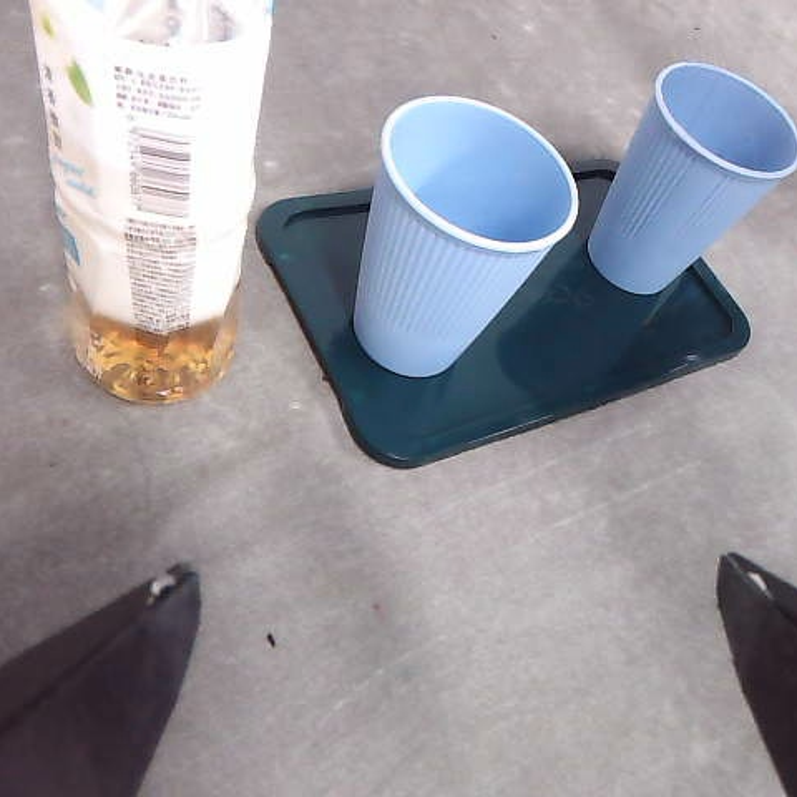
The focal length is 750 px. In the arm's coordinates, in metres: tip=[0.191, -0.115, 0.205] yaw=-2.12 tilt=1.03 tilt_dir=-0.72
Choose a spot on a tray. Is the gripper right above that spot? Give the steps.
Tray: at (465, 417)
Going straight down, the gripper lands at: (316, 794)
Error right in the picture: about 0.052 m
Error up in the picture: about 0.164 m
Picture right, in the arm's axes = (cos(yaw), sin(yaw)) = (cos(-2.12), sin(-2.12)) = (-0.522, -0.853)
Picture up, in the arm's axes = (-sin(yaw), cos(yaw)) = (0.853, -0.522)
Move = error right * picture right + error up * picture up = 0.052 * (-0.522, -0.853) + 0.164 * (0.853, -0.522) = (0.113, -0.130) m
New position = tip + move = (0.191, -0.115) + (0.113, -0.130) = (0.304, -0.245) m
Distance to move = sqrt(0.113^2 + (-0.130)^2) = 0.172 m
Lined up (within 0.02 m)? 0.172 >= 0.02, so no
